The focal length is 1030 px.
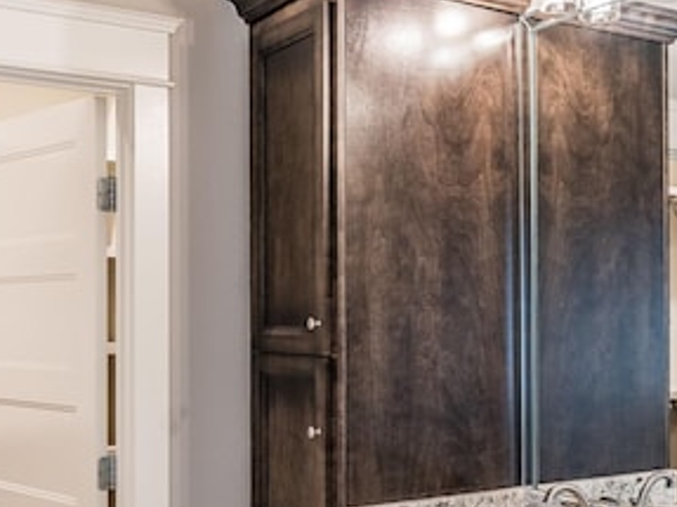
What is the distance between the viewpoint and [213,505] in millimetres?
2718

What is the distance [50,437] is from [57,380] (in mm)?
164

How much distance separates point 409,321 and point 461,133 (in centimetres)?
49

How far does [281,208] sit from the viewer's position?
2.65 metres

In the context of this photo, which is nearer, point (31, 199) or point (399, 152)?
point (399, 152)

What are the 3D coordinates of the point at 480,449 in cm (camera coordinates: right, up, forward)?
(35, -49, 251)

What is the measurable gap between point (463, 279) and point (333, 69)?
0.58 metres

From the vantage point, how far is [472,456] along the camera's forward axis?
8.21 feet

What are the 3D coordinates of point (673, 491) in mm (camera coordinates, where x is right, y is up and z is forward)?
(758, -539, 2241)

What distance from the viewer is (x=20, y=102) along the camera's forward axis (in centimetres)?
355

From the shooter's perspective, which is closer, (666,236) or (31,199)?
(666,236)

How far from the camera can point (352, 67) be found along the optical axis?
242 centimetres

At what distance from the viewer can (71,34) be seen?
2.61 m

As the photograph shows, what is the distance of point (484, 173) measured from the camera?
2.56m

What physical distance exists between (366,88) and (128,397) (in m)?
0.98

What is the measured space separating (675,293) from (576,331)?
1.04 ft

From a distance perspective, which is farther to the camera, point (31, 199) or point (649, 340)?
point (31, 199)

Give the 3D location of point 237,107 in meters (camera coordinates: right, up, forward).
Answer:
(-0.26, 0.38, 2.82)

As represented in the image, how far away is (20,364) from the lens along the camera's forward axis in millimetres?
3052

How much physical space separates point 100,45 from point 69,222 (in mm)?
503

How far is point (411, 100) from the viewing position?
2486 mm
